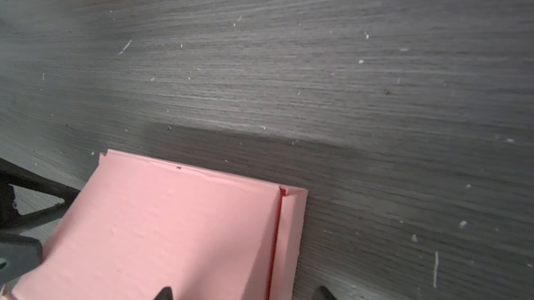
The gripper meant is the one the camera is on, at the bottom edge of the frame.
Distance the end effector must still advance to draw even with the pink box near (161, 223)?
about 3.8 centimeters

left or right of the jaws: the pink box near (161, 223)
left

